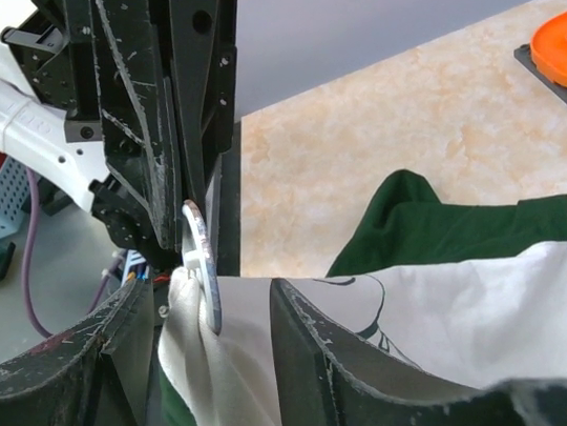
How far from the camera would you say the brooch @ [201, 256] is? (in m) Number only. 0.137
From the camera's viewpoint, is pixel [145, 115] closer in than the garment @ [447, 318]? Yes.
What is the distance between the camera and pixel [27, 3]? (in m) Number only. 0.302
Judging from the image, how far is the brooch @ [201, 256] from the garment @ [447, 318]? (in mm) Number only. 284
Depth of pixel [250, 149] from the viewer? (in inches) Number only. 25.6
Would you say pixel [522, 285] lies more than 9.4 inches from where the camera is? Yes.
